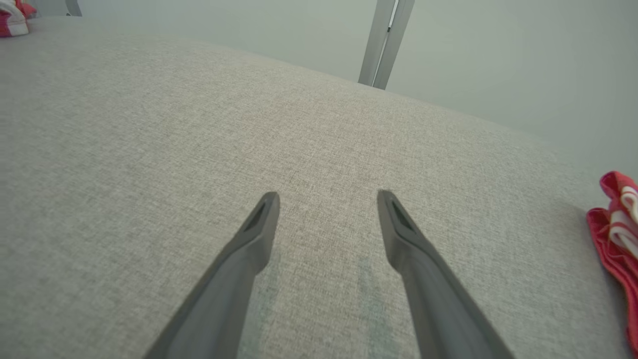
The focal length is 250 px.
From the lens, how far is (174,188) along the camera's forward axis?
14.6 centimetres

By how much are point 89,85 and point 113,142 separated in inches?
3.91

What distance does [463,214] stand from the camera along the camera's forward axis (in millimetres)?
165

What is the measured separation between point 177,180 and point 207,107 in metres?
0.084

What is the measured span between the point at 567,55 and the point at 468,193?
18.83 inches

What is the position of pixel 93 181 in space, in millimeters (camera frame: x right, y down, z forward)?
(-132, 1, 141)

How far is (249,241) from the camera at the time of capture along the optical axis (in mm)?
82

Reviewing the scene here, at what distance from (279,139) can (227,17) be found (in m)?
0.562

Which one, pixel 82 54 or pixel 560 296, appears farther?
pixel 82 54

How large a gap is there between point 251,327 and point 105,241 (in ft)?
0.282

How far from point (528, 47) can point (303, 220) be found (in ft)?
1.858

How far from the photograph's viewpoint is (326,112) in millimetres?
232

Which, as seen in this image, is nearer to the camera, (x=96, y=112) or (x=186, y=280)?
(x=186, y=280)

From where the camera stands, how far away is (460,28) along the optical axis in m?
0.464

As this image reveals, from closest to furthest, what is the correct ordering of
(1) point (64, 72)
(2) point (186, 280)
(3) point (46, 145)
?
(2) point (186, 280) < (3) point (46, 145) < (1) point (64, 72)

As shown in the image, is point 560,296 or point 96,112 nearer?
point 560,296

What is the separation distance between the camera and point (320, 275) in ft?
0.400

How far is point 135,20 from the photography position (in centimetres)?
64.6

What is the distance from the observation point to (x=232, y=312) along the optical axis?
6.5 cm

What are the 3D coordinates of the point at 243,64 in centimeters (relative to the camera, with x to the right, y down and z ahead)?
(-8.5, -13.3, 28.2)

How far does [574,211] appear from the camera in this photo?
188 mm

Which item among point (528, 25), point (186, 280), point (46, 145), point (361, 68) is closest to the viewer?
point (186, 280)

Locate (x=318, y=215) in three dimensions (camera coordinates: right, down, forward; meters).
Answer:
(0.001, 0.022, 0.146)
